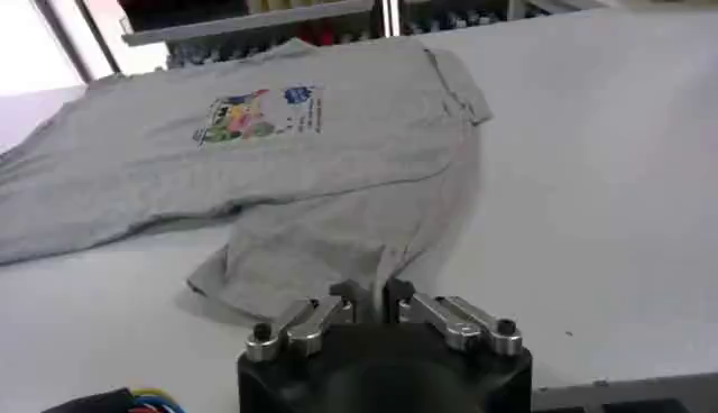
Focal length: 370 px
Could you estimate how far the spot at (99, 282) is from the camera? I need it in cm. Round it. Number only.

26

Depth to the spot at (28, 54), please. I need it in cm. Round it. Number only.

198

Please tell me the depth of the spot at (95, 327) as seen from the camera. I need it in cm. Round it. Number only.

23

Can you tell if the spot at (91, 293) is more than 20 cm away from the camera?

yes

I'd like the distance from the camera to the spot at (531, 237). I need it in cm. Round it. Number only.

23

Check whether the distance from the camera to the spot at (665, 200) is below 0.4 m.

yes

